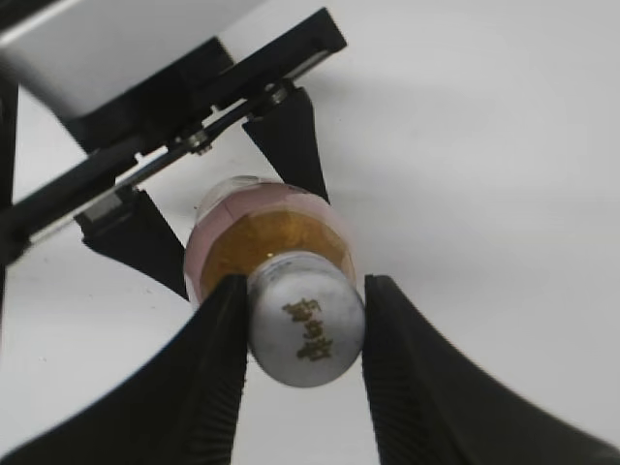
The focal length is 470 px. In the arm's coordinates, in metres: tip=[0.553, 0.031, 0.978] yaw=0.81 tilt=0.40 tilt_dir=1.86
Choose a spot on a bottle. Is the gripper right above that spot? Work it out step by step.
Bottle: pixel (269, 232)
Going straight down, the gripper lands at: (307, 314)
Gap right in the picture ≈ -0.006 m
Gap up in the picture ≈ 0.018 m
Picture right, in the arm's axes = (cos(yaw), sin(yaw)) = (cos(0.81), sin(0.81)) = (0.689, 0.724)
Picture up, in the arm's axes = (-sin(yaw), cos(yaw)) = (-0.724, 0.689)
Move = gap right × picture right + gap up × picture up = -0.006 × (0.689, 0.724) + 0.018 × (-0.724, 0.689) = (-0.017, 0.008) m
New position = tip + move = (0.553, 0.031) + (-0.017, 0.008) = (0.536, 0.039) m
Distance to move = √((-0.017)² + 0.008²) = 0.019 m
Lined up (within 0.02 m)? 0.019 < 0.02, so yes
